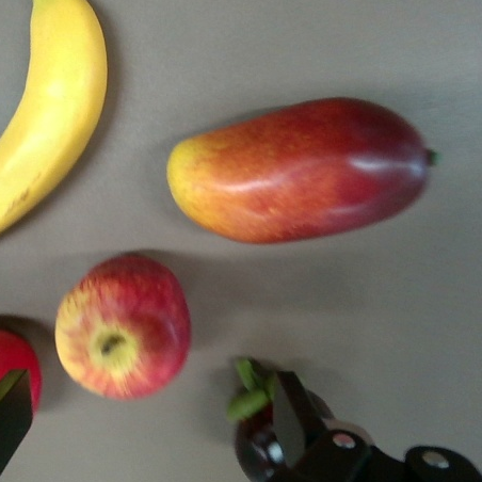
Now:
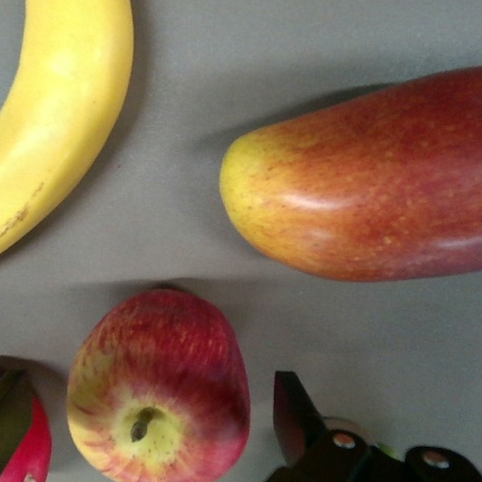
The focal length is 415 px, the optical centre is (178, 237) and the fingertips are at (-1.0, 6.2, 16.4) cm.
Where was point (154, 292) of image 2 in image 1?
[121, 257]
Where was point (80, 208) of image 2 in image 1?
[67, 195]
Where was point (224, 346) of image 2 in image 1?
[169, 289]
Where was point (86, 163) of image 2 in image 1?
[72, 160]
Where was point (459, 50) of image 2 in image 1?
[334, 84]
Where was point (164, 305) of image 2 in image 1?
[128, 263]
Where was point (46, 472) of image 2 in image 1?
[38, 396]
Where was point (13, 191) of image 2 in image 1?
[19, 178]
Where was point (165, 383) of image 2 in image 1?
[125, 312]
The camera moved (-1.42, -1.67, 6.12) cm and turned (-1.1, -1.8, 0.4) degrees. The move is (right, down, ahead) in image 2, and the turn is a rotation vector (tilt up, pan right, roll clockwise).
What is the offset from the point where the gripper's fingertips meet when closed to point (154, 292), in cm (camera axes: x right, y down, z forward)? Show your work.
Match in image 1: (121, 257)
Lens distortion: small
With the camera's turn undone = (121, 257) rotated by (1.1, 1.8, -0.4) degrees = (134, 249)
Parallax in y = 249 − 292 = -43 px
Pixels from centre = 249 − 237 = 12 px
Depth = (focal length × move down − pixels from centre × move ahead) ÷ parallax = (415 × (-1.67) − 12 × 6.12) ÷ (-43) = (-693.05 − 73.44) ÷ (-43) = -766.49 ÷ (-43) = 17.8 cm
Right of the camera = (x − centre x) × depth ÷ focal length = (154 − 178) × 17.8 ÷ 415 = -1.0 cm
Down from the camera = (y − centre y) × depth ÷ focal length = (292 − 237) × 17.8 ÷ 415 = 2.4 cm
From the fingertips = (right, down, depth) − fingertips = (-1.0, 2.4, 17.8) − (-1.0, 6.2, 16.4) = (0.0, -3.8, 1.4) cm
Would closing now pinch that exact spot? no
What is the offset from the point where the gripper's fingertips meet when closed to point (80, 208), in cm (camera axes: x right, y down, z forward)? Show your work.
Match in image 1: (67, 195)
Lens distortion: small
With the camera's turn undone = (67, 195) rotated by (1.1, 1.8, -0.4) degrees = (80, 188)
Parallax in y = 188 − 208 = -20 px
Pixels from centre = 188 − 237 = -49 px
Depth = (focal length × move down − pixels from centre × move ahead) ÷ parallax = (415 × (-1.67) − (-49) × 6.12) ÷ (-20) = (-693.05 − (-299.88)) ÷ (-20) = -393.17 ÷ (-20) = 19.7 cm
Right of the camera = (x − centre x) × depth ÷ focal length = (80 − 178) × 19.7 ÷ 415 = -4.7 cm
Down from the camera = (y − centre y) × depth ÷ focal length = (208 − 237) × 19.7 ÷ 415 = -1.4 cm
From the fingertips = (right, down, depth) − fingertips = (-4.7, -1.4, 19.7) − (-1.0, 6.2, 16.4) = (-3.7, -7.6, 3.3) cm
Would closing now pinch that exact spot? no
